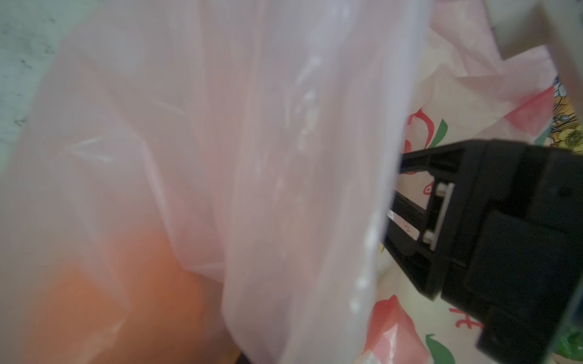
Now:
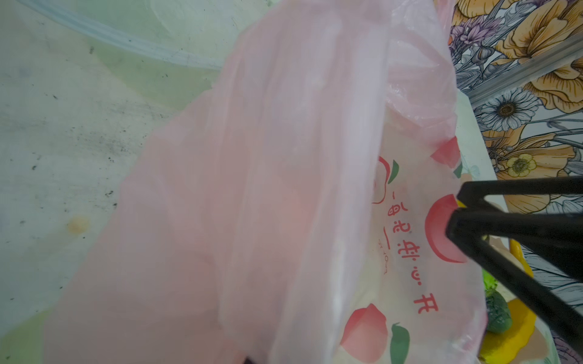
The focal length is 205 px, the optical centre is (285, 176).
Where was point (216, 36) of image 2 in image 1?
out of view
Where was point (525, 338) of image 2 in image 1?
out of view
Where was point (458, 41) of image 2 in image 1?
out of view
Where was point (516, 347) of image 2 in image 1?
out of view
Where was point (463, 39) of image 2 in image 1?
out of view
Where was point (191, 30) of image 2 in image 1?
out of view
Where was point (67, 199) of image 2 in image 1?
out of view
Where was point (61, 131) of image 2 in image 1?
out of view
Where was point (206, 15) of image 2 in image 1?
out of view
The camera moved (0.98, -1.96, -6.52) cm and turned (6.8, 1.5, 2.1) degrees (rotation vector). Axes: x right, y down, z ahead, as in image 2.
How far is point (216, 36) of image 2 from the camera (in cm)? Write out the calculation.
Match in image 1: out of view, so can't triangulate
Estimated depth ≈ 24.7 cm
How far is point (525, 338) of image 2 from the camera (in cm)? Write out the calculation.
Match in image 1: out of view, so can't triangulate
Estimated depth ≈ 24.3 cm
